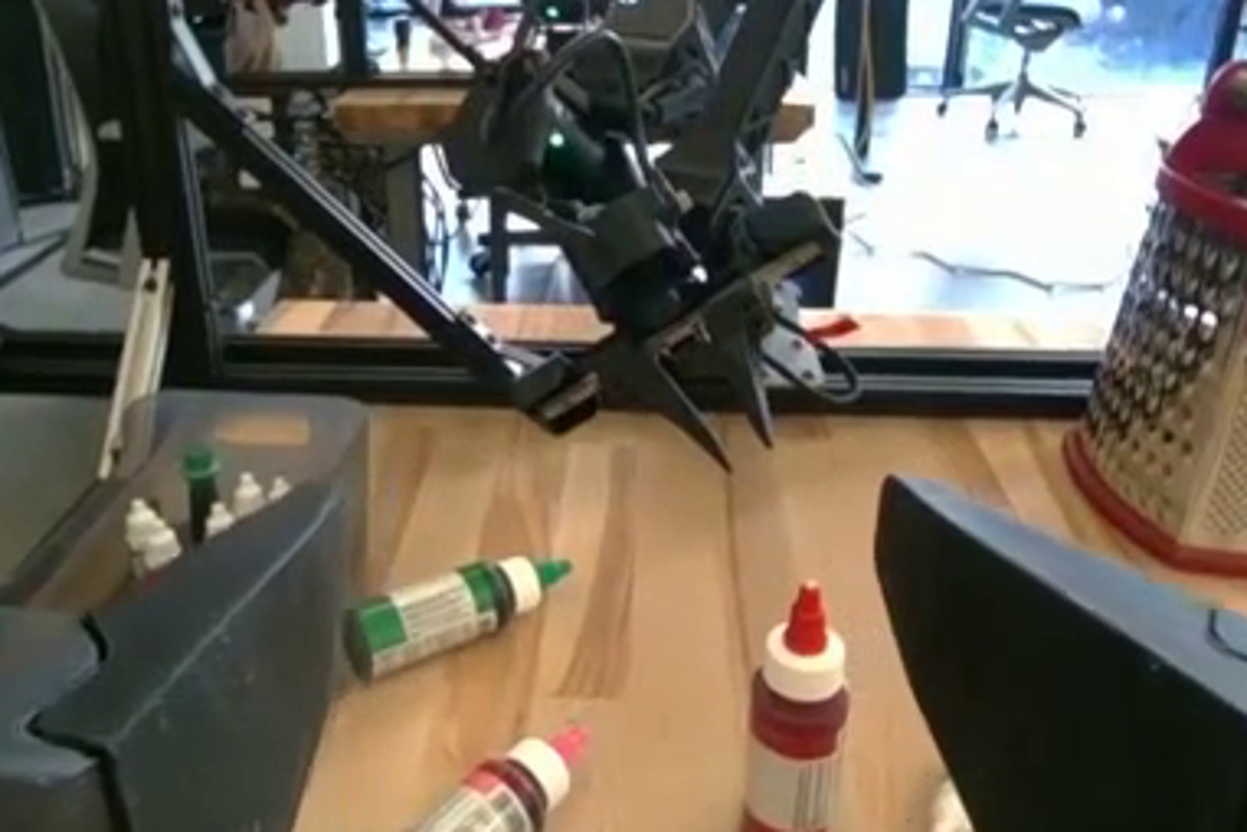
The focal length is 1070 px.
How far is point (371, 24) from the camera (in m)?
1.96
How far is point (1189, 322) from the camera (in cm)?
55.2
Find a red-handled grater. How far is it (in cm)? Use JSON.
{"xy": [1215, 443], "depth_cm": 54.0}
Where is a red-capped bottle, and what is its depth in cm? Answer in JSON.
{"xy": [800, 682], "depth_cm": 36.6}
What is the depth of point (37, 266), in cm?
347.2
